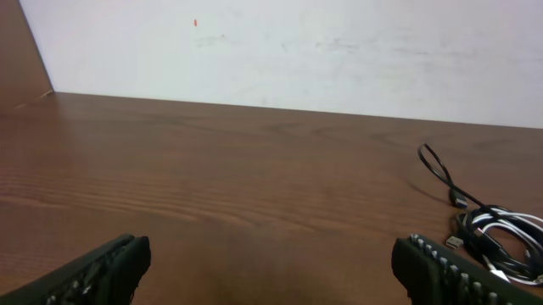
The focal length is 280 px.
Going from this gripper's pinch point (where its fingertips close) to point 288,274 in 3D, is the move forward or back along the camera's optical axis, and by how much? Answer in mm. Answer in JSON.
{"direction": "forward", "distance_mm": 171}

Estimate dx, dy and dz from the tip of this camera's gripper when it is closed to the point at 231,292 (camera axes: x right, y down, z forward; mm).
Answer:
(-37, 93, 153)

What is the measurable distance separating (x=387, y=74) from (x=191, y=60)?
0.403 m

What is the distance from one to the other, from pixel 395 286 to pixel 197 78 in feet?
1.701

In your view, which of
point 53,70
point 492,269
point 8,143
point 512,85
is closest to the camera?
point 492,269

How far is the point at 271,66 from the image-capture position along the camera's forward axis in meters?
0.564

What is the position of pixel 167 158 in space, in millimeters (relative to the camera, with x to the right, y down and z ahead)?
(-164, 8, 426)

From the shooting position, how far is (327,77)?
1.864 feet

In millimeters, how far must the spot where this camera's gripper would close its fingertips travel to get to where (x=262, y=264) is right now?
195

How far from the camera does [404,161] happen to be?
45.1cm

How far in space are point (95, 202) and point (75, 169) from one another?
0.092 metres

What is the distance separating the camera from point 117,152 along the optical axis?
433 mm

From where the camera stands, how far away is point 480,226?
31.6cm

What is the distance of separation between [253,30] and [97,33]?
0.322 meters

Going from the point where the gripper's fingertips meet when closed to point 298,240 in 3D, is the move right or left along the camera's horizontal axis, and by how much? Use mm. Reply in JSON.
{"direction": "right", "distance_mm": 28}

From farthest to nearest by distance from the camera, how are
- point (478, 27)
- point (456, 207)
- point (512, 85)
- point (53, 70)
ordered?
point (53, 70) > point (512, 85) > point (478, 27) > point (456, 207)

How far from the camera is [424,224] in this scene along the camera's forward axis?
13.10 inches

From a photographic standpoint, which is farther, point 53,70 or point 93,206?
point 53,70

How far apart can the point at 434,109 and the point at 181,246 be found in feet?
1.861

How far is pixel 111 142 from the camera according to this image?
1.499ft

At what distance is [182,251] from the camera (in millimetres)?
283

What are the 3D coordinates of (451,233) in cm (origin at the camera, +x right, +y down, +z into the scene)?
(21.0, 9.5, 32.2)

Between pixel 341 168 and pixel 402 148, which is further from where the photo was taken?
pixel 402 148

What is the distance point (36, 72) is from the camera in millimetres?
589

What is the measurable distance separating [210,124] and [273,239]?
30.0 cm

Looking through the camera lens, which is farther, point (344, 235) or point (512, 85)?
point (512, 85)

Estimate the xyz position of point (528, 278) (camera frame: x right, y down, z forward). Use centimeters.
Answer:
(24.9, 12.3, 26.8)
